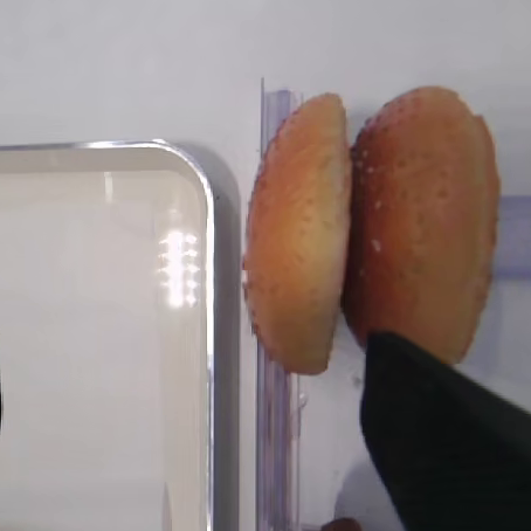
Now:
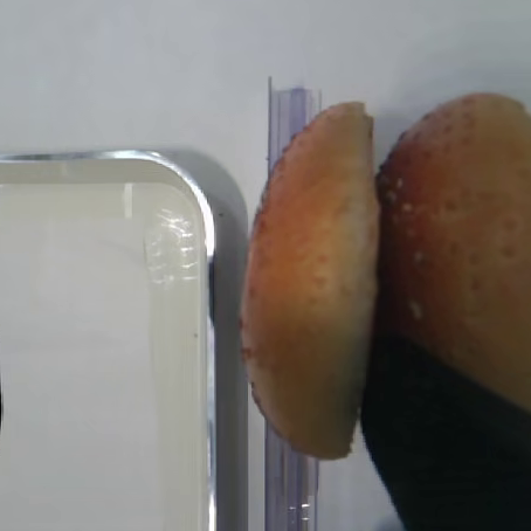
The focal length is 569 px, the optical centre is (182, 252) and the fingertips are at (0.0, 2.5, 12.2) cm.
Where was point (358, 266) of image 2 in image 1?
[336, 206]
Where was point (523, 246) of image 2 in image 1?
[453, 189]
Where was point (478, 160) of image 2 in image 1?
[422, 130]
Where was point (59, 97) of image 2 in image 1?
[73, 95]
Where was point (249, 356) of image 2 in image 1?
[251, 286]
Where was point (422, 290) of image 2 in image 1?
[381, 230]
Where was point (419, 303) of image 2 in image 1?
[378, 240]
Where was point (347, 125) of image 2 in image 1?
[327, 106]
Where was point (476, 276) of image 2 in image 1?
[421, 213]
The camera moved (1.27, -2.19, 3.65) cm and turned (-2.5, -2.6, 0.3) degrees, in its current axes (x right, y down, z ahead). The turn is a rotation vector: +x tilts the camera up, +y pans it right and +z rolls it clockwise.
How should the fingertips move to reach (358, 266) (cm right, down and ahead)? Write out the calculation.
Match in image 1: (336, 206)
Lens distortion: small
Without the rotation = (336, 206) rotated by (2.5, 2.6, -0.3) degrees = (365, 179)
Disparity in y = 179 - 266 = -87 px
Pixels from centre = 179 - 252 = -73 px
Depth = (focal length * move down - pixels from centre * move ahead) / disparity = (569 * (-2.19) - (-73) * 3.65) / (-87) = (-1246.11 - (-266.45)) / (-87) = -979.66 / (-87) = 11.3 cm
Right of the camera = (x - centre x) * depth / focal length = (358 - 182) * 11.3 / 569 = 3.5 cm
Down from the camera = (y - centre y) * depth / focal length = (266 - 252) * 11.3 / 569 = 0.3 cm
From the fingertips = (right, down, depth) - fingertips = (3.5, 0.3, 11.3) - (0.0, 2.5, 12.2) = (3.5, -2.2, -0.9) cm
Would closing now pinch that exact spot? no
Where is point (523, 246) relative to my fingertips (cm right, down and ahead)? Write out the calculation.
Match in image 1: (453, 189)
Lens distortion: small
Without the rotation = (453, 189) rotated by (2.5, 2.6, -0.3) degrees = (487, 160)
Disparity in y = 160 - 246 = -86 px
Pixels from centre = 160 - 252 = -92 px
Depth = (focal length * move down - pixels from centre * move ahead) / disparity = (569 * (-2.19) - (-92) * 3.65) / (-86) = (-1246.11 - (-335.8)) / (-86) = -910.31 / (-86) = 10.6 cm
Right of the camera = (x - centre x) * depth / focal length = (523 - 182) * 10.6 / 569 = 6.4 cm
Down from the camera = (y - centre y) * depth / focal length = (246 - 252) * 10.6 / 569 = -0.1 cm
From the fingertips = (right, down, depth) - fingertips = (6.4, -0.1, 10.6) - (0.0, 2.5, 12.2) = (6.4, -2.6, -1.6) cm
Would closing now pinch that exact spot? no
